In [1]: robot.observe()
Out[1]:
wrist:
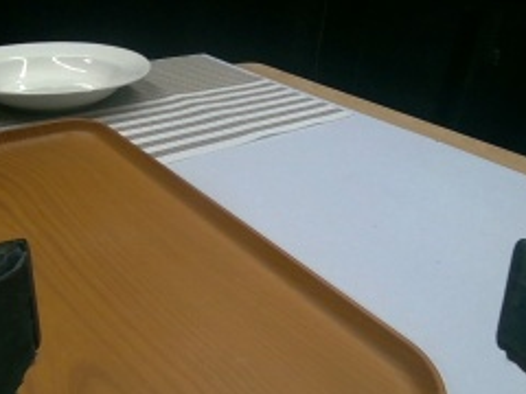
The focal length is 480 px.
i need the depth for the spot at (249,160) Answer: approx. 412 mm
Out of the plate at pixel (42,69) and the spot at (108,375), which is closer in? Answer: the spot at (108,375)
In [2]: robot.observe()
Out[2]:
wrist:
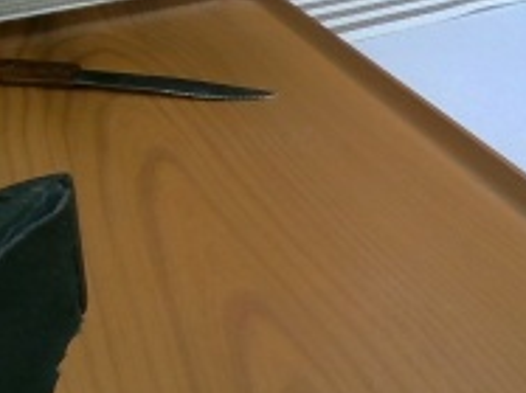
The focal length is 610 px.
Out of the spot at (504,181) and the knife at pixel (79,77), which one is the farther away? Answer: the knife at pixel (79,77)
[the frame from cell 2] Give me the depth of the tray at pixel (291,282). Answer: approx. 217 mm
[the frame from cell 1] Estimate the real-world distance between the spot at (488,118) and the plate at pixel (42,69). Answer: approx. 1168 mm
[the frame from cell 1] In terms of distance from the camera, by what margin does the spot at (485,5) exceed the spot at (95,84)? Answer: approx. 724 mm
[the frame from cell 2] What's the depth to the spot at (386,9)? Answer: approx. 411 mm
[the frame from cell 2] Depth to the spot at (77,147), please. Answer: approx. 289 mm
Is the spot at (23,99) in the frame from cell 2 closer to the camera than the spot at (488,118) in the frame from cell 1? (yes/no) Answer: yes
